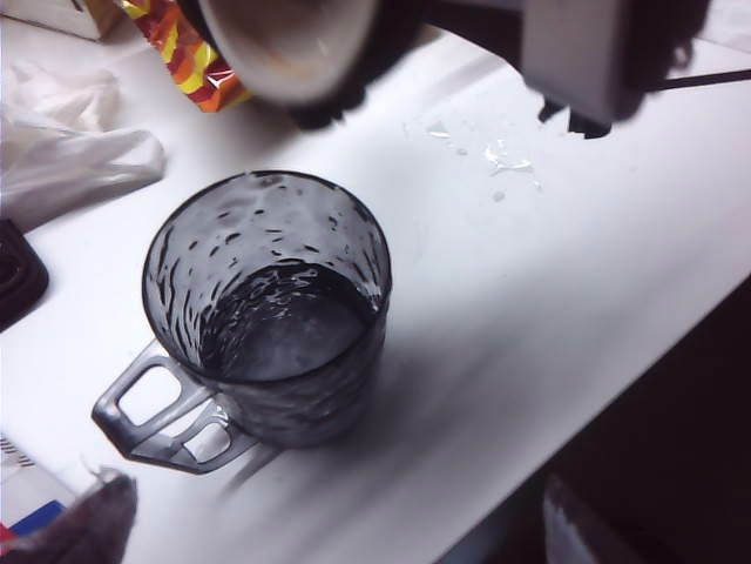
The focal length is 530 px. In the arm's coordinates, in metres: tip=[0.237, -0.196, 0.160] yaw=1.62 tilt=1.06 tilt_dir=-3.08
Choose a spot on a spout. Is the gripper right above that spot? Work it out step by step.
Spout: pixel (289, 41)
Where the gripper would land: (363, 562)
Gap right in the image ≈ -0.011 m
Gap up in the image ≈ 0.081 m
Image right, in the arm's axes = (cos(yaw), sin(yaw)) = (cos(1.62), sin(1.62)) = (-0.049, 0.999)
Image up, in the arm's axes = (-sin(yaw), cos(yaw)) = (-0.999, -0.049)
Move = gap right · image right + gap up · image up = -0.011 · (-0.049, 0.999) + 0.081 · (-0.999, -0.049) = (-0.080, -0.015) m
New position = tip + move = (0.237, -0.196) + (-0.080, -0.015) = (0.157, -0.211) m
Distance to move = √((-0.080)² + (-0.015)²) = 0.081 m
Lined up (within 0.02 m)? 0.081 ≥ 0.02, so no
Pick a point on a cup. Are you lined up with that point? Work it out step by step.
Cup: pixel (265, 308)
Where the gripper would land: (363, 562)
Gap right in the image ≈ -0.047 m
Gap up in the image ≈ 0.099 m
Image right, in the arm's axes = (cos(yaw), sin(yaw)) = (cos(1.62), sin(1.62)) = (-0.049, 0.999)
Image up, in the arm's axes = (-sin(yaw), cos(yaw)) = (-0.999, -0.049)
Move = gap right · image right + gap up · image up = -0.047 · (-0.049, 0.999) + 0.099 · (-0.999, -0.049) = (-0.097, -0.052) m
New position = tip + move = (0.237, -0.196) + (-0.097, -0.052) = (0.140, -0.248) m
Distance to move = √((-0.097)² + (-0.052)²) = 0.110 m
Lined up (within 0.02 m)? 0.110 ≥ 0.02, so no
